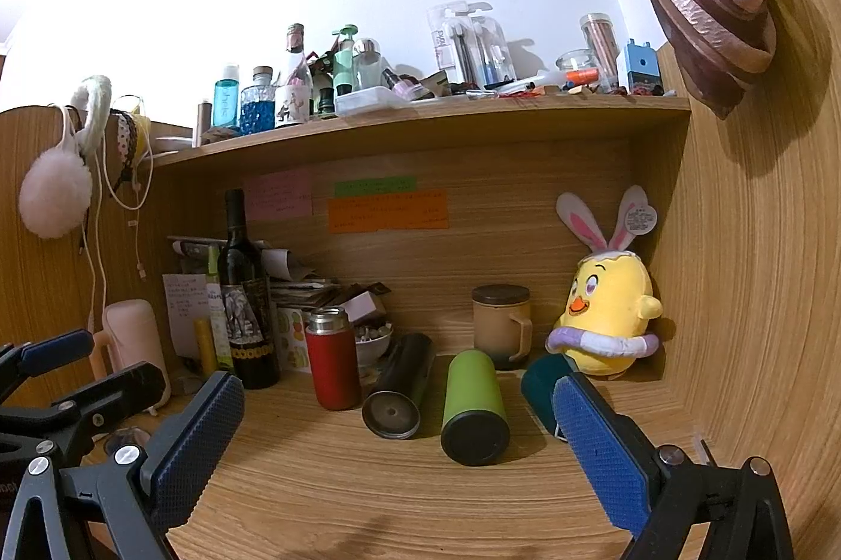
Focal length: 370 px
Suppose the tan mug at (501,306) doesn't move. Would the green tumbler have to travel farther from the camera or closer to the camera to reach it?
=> farther
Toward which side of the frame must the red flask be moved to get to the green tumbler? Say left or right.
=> right
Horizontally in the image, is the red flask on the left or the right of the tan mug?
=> left
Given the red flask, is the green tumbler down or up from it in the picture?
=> down
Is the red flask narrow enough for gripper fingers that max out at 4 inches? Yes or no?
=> Yes.
